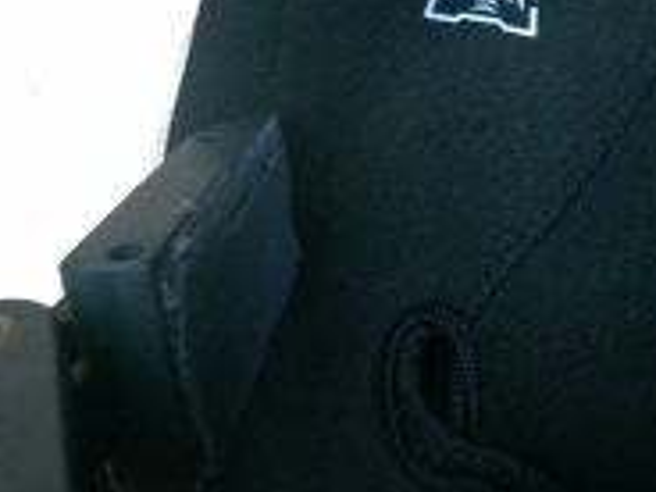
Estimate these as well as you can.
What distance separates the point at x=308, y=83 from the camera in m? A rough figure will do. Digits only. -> 0.09
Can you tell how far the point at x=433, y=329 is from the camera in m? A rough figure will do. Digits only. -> 0.09
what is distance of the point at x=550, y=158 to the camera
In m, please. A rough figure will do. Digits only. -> 0.09
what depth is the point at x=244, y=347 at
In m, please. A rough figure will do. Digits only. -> 0.08
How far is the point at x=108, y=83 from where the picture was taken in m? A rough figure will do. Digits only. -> 0.12
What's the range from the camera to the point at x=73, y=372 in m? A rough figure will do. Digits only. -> 0.07
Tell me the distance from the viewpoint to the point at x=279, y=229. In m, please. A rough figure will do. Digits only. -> 0.09
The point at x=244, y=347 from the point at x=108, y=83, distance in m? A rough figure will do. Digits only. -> 0.05
